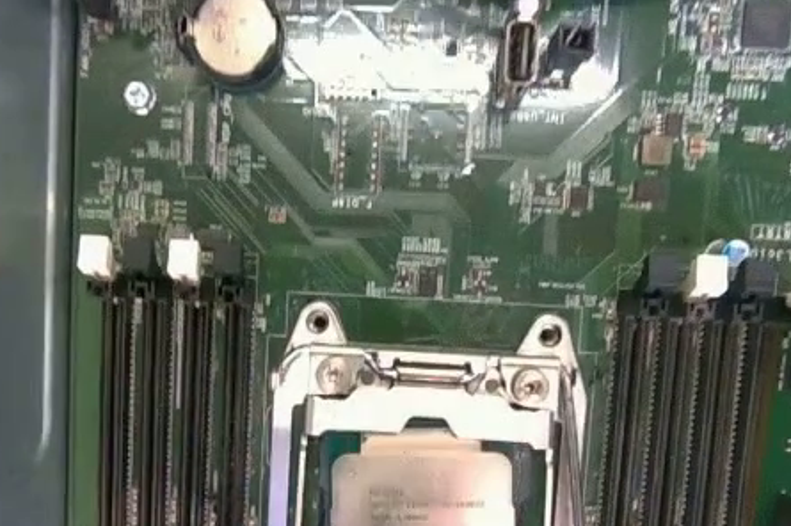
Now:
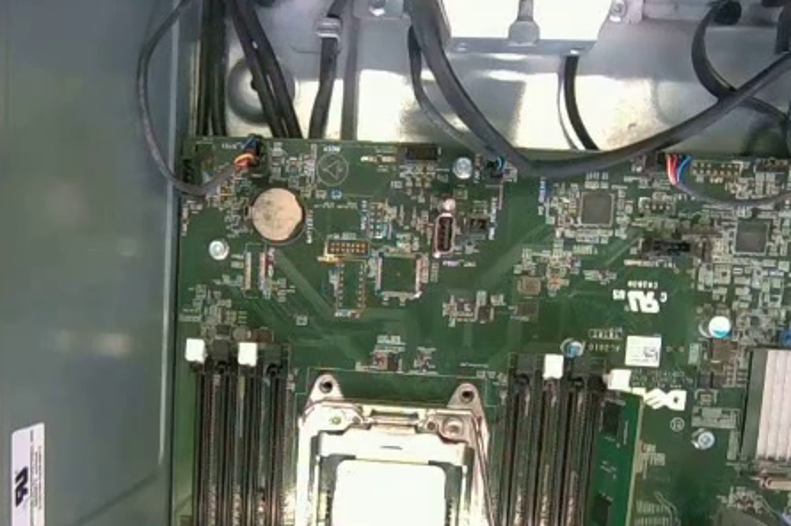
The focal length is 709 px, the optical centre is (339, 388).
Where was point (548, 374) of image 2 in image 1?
[700, 290]
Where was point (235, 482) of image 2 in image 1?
[169, 481]
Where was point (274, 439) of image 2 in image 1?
[233, 412]
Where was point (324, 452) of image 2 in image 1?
[315, 429]
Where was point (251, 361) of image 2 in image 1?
[190, 272]
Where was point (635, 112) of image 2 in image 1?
out of view
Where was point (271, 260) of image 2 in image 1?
[226, 115]
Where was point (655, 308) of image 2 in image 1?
out of view
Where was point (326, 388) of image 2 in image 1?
[317, 325]
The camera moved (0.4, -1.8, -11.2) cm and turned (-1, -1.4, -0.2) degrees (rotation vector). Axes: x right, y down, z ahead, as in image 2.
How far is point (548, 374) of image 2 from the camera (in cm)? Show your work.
Match in image 1: (700, 290)
Lens distortion: small
Without the rotation = (700, 290) rotated by (1, 1.4, 0.2) degrees = (723, 277)
Disparity in x = 723 - 548 = 175 px
Pixels from centre = 723 - 339 = 384 px
Depth = (focal length * move right - pixels from centre * move ahead) / disparity = (709 * 0.4 - 384 * (-11.2)) / 175 = (283.6 - (-4300.8)) / 175 = 4584.4 / 175 = 26.2 cm
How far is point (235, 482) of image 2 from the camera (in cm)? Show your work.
Match in image 1: (169, 481)
Lens distortion: small
Without the rotation = (169, 481) rotated by (1, 1.4, 0.2) degrees = (187, 467)
Disparity in x = 187 - 235 = -48 px
Pixels from centre = 187 - 339 = -152 px
Depth = (focal length * move right - pixels from centre * move ahead) / disparity = (709 * 0.4 - (-152) * (-11.2)) / (-48) = (283.6 - 1702.4) / (-48) = -1418.8 / (-48) = 29.6 cm
